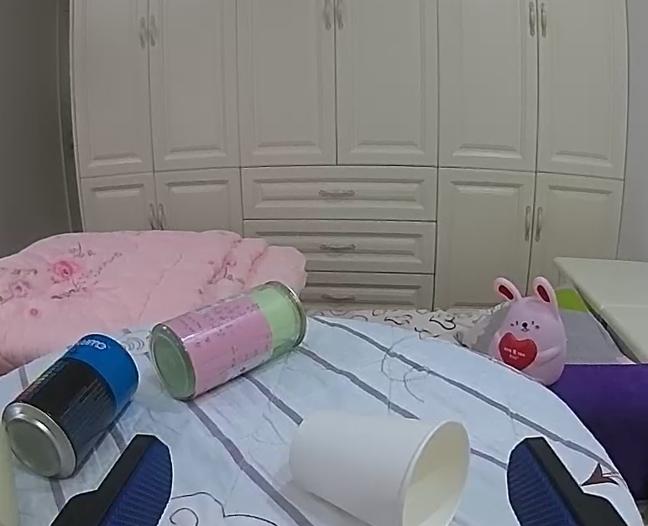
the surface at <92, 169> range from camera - 2.18 metres.
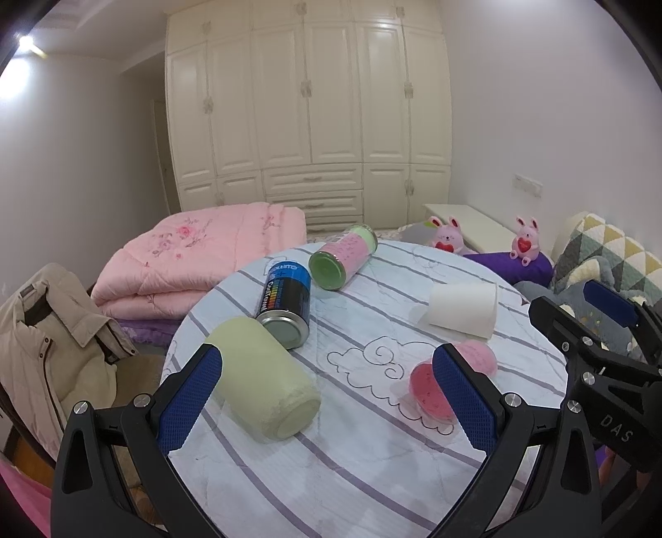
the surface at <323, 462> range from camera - 0.17 metres.
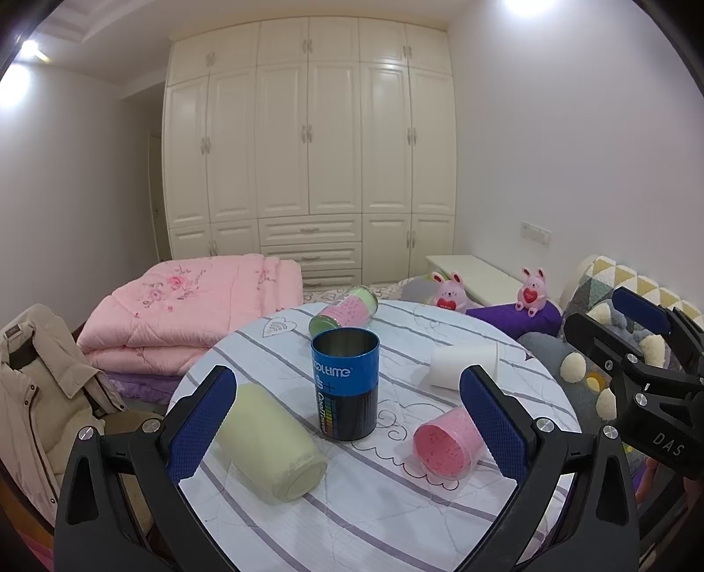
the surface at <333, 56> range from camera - 1.51 metres.
